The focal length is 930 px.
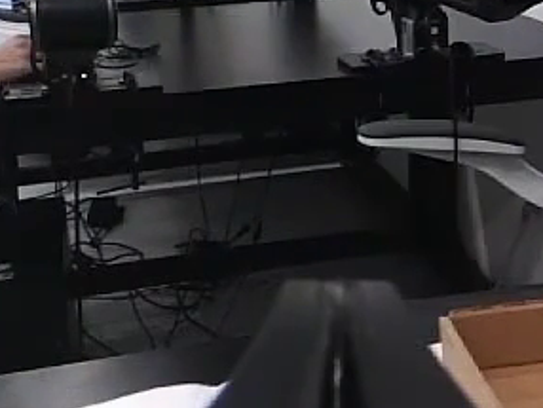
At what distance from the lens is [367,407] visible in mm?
93

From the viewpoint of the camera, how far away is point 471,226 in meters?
2.136

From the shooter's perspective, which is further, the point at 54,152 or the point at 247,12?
the point at 247,12

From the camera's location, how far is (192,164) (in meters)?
3.008

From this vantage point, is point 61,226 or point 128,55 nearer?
point 128,55

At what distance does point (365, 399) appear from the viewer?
93 mm

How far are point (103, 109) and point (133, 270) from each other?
3.272ft

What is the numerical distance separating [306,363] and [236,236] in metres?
2.529

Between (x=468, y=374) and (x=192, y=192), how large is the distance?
2.447 metres

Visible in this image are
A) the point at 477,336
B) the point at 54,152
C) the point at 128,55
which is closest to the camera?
the point at 477,336

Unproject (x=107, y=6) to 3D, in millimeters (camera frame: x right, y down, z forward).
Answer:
(-186, -223, 1054)

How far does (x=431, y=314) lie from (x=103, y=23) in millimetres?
562

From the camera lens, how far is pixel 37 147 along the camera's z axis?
134.7cm

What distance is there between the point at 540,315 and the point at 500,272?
144.5 cm

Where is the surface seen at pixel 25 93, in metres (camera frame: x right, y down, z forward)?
(-0.346, -0.156, 1.337)

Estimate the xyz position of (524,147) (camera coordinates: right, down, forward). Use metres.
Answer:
(0.389, -0.087, 1.421)

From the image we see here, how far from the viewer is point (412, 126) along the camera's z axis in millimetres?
1369

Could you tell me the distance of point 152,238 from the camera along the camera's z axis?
263.7 centimetres

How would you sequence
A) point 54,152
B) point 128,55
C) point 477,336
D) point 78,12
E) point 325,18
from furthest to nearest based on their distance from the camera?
point 325,18
point 128,55
point 54,152
point 78,12
point 477,336

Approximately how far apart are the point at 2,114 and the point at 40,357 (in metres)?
0.540

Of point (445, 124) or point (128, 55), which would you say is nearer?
point (445, 124)

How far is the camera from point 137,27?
1.833 m

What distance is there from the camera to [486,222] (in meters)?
2.041
